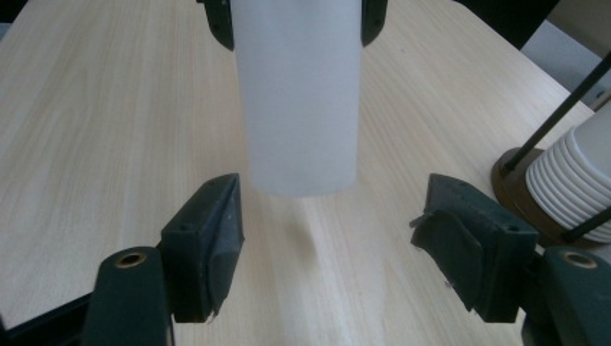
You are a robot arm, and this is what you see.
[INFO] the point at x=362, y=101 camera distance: 29.2cm.
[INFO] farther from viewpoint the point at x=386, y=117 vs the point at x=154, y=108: The point at x=386, y=117.
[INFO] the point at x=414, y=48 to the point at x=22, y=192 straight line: 39.7cm.
